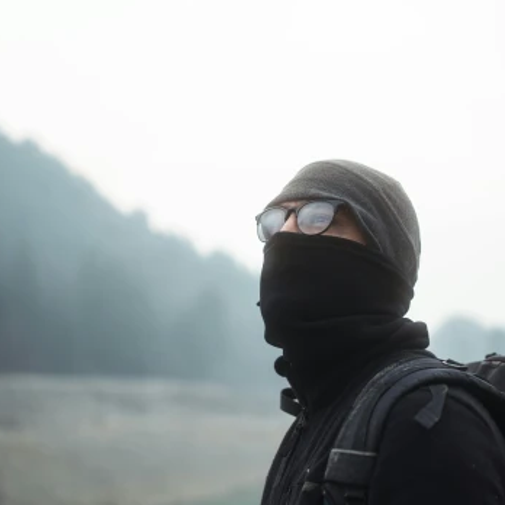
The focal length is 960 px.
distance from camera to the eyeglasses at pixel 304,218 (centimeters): 118.8
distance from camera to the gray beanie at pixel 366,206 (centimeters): 118.7
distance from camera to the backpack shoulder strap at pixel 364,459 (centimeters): 98.5
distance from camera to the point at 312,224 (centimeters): 118.4
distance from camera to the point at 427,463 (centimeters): 94.8
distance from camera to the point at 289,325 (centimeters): 117.3
